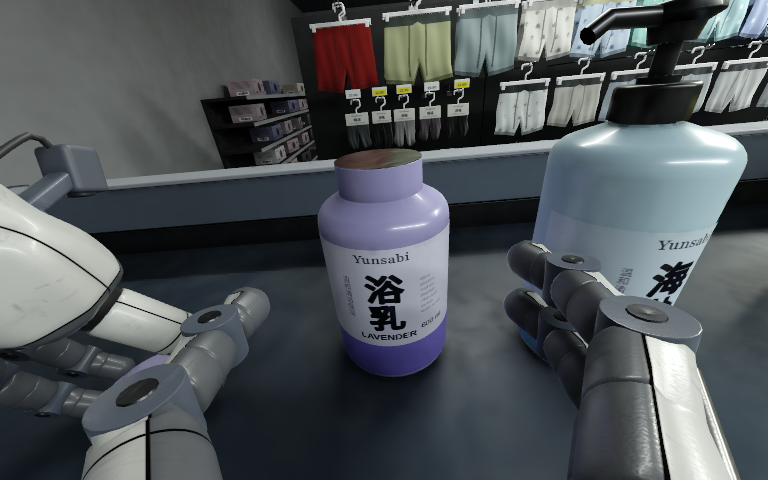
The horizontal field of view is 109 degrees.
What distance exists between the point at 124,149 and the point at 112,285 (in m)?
2.112

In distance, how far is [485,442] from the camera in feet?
0.519

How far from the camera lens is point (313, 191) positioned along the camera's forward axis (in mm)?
370

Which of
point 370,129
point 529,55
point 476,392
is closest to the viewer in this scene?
point 476,392

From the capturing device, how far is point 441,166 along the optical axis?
35.6 cm

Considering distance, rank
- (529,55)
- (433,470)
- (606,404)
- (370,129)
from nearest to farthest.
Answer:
(606,404) → (433,470) → (529,55) → (370,129)

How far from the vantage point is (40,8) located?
4.130 ft

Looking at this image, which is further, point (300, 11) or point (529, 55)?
point (300, 11)

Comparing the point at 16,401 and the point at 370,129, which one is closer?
the point at 16,401

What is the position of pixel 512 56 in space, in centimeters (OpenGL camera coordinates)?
(59.6, 85.2, -128.6)

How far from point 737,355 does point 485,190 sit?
25.6 centimetres

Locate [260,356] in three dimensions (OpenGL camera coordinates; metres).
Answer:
(-0.100, -0.095, -0.225)

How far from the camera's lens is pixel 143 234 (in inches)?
15.94

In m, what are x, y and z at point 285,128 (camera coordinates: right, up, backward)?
(-1.195, 1.353, -3.361)

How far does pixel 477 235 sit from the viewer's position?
37.1cm

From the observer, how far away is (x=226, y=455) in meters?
0.163

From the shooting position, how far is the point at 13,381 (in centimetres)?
15.0

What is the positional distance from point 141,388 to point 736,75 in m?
2.178

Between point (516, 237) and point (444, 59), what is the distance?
125.6 cm

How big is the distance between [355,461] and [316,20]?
176.9cm

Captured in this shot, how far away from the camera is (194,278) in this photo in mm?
337

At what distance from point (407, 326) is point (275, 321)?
5.78 inches
